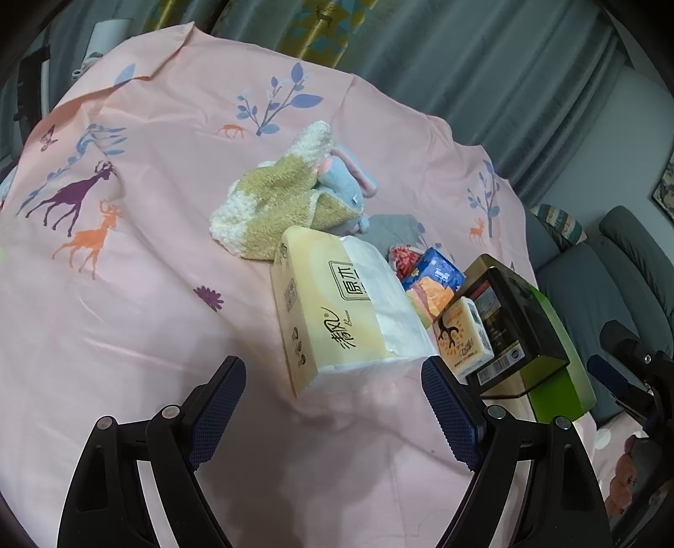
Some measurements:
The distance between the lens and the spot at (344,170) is 24.5 centimetres.
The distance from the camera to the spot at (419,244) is 33.9 centimetres.
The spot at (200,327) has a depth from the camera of 15.6 centimetres.
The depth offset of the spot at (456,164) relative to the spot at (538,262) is -23.2 centimetres.
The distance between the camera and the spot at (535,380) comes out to 22.6 centimetres.
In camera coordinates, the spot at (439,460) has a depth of 16.1 centimetres.
